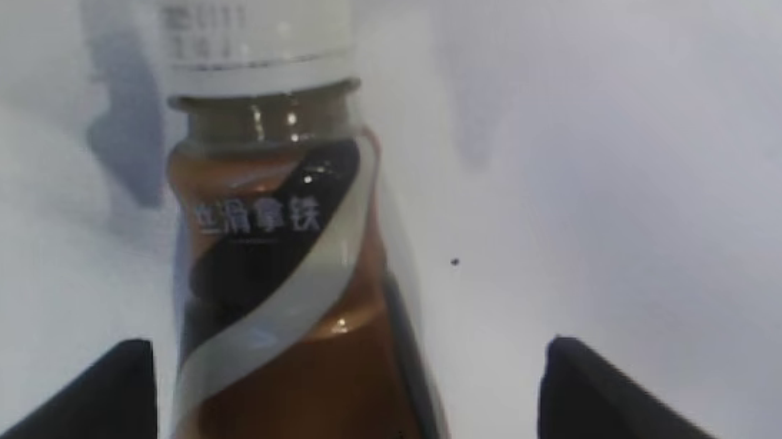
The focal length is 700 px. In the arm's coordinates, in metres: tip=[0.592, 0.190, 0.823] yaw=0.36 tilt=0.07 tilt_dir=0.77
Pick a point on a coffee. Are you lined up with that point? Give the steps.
Coffee: at (295, 358)
Where the gripper would land: (350, 389)
Error right in the image ≈ -0.009 m
Error up in the image ≈ 0.007 m
Image right, in the arm's axes = (cos(yaw), sin(yaw)) = (cos(0.36), sin(0.36)) = (0.936, 0.352)
Image up, in the arm's axes = (-sin(yaw), cos(yaw)) = (-0.352, 0.936)
Move = error right × image right + error up × image up = -0.009 × (0.936, 0.352) + 0.007 × (-0.352, 0.936) = (-0.011, 0.003) m
Target = tip + move = (0.592, 0.190) + (-0.011, 0.003) = (0.581, 0.193) m
Length of the move = √((-0.011)² + 0.003²) = 0.011 m
Lined up (within 0.02 m)? 0.011 < 0.02, so yes
